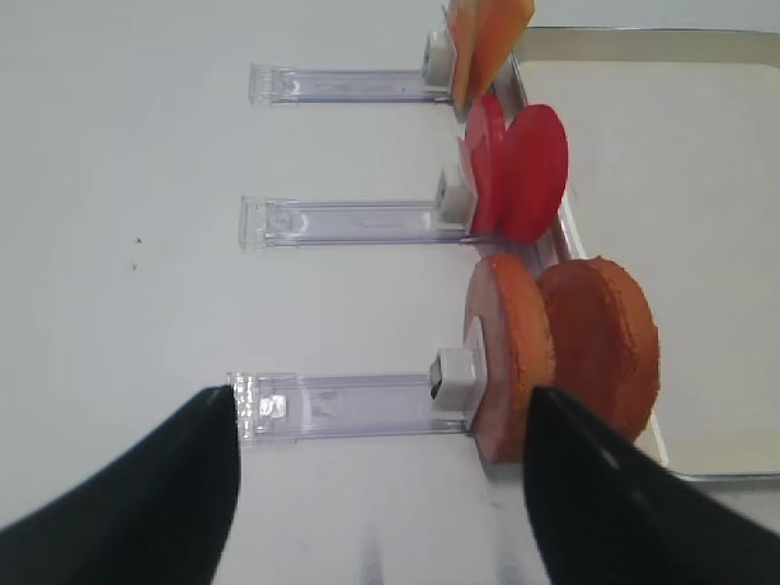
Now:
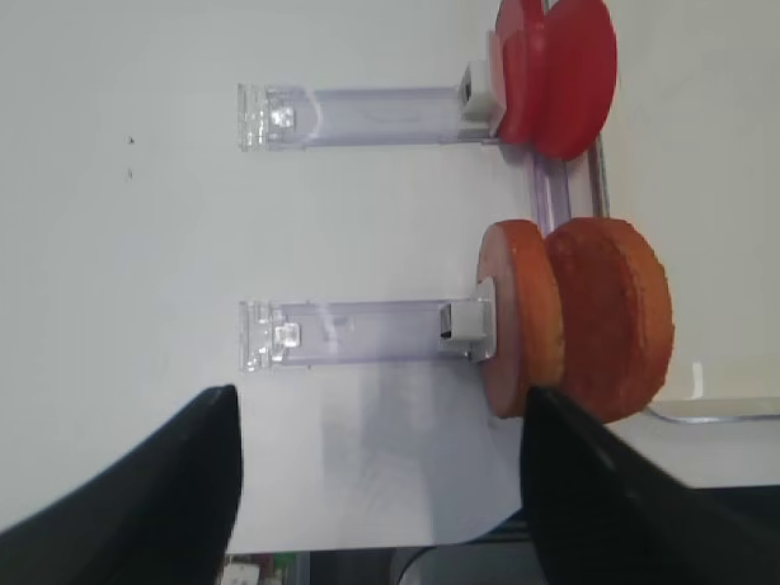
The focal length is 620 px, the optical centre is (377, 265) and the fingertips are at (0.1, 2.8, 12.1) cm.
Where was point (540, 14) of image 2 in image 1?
[500, 117]
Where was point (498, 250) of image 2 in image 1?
[483, 286]
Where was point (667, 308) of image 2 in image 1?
[646, 309]
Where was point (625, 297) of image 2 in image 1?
[604, 305]
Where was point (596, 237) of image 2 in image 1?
[570, 269]
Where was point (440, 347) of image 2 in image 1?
[430, 412]
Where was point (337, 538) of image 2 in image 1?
out of view
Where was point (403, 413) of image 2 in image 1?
[394, 481]
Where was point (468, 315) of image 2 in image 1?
[457, 362]
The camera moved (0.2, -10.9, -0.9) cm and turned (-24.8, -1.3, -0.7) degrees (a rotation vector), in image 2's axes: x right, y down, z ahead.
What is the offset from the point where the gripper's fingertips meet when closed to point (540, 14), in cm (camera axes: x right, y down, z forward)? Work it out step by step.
Same point in image 1: (500, 117)
Lens distortion: small
Without the rotation = (500, 117) rotated by (24.8, 1.3, 0.7) degrees = (550, -223)
Parallax in y = -223 - 14 = -237 px
Pixels from centre = -223 - 265 = -488 px
Depth = (focal length × move down - pixels from centre × move ahead) / parallax = (620 × (-10.9) - (-488) × (-0.9)) / (-237) = (-6758 - 439.2) / (-237) = -7197.2 / (-237) = 30.4 cm
Right of the camera = (x - centre x) × depth / focal length = (540 - 377) × 30.4 / 620 = 8.0 cm
Down from the camera = (y - centre y) × depth / focal length = (14 - 265) × 30.4 / 620 = -12.3 cm
From the fingertips = (right, down, depth) - fingertips = (8.0, -12.3, 30.4) - (0.1, 2.8, 12.1) = (7.9, -15.1, 18.3) cm
Would closing now pinch that exact spot? no
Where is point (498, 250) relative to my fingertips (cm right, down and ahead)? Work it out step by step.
Same point in image 1: (483, 286)
Lens distortion: small
Without the rotation = (483, 286) rotated by (24.8, 1.3, 0.7) degrees = (509, 5)
Parallax in y = 5 - 250 = -245 px
Pixels from centre = 5 - 265 = -260 px
Depth = (focal length × move down - pixels from centre × move ahead) / parallax = (620 × (-10.9) - (-260) × (-0.9)) / (-245) = (-6758 - 234) / (-245) = -6992 / (-245) = 28.5 cm
Right of the camera = (x - centre x) × depth / focal length = (498 - 377) × 28.5 / 620 = 5.6 cm
Down from the camera = (y - centre y) × depth / focal length = (250 - 265) × 28.5 / 620 = -0.7 cm
From the fingertips = (right, down, depth) - fingertips = (5.6, -0.7, 28.5) - (0.1, 2.8, 12.1) = (5.5, -3.5, 16.4) cm
Would closing now pinch that exact spot? no
